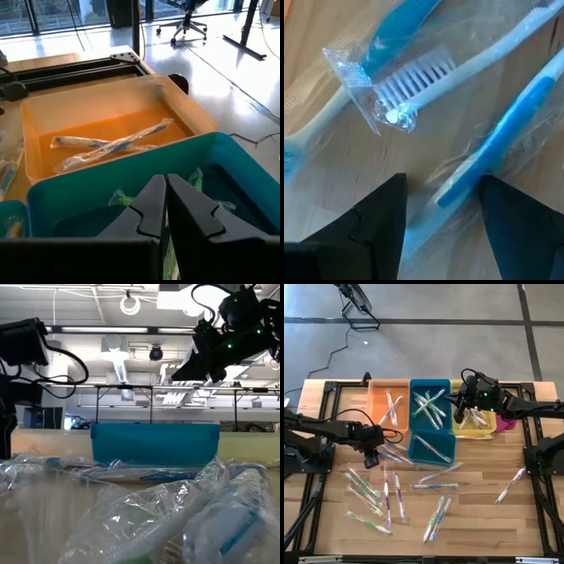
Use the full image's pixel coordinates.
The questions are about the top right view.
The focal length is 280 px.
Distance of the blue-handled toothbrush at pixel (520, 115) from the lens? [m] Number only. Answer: 0.101
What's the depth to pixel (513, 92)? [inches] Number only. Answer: 4.1
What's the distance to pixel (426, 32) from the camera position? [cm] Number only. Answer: 10.2
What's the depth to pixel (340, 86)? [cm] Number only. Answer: 10.2
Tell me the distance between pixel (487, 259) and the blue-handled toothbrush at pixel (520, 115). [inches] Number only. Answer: 2.2
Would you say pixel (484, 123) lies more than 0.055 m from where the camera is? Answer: Yes
